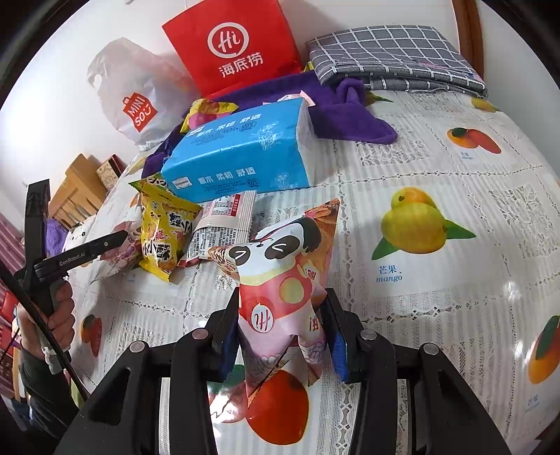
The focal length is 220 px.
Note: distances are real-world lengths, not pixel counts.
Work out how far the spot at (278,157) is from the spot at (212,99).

36.1 cm

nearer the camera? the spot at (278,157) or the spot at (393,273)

the spot at (393,273)

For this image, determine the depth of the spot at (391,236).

14.0 cm

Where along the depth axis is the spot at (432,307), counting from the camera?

10.4 cm

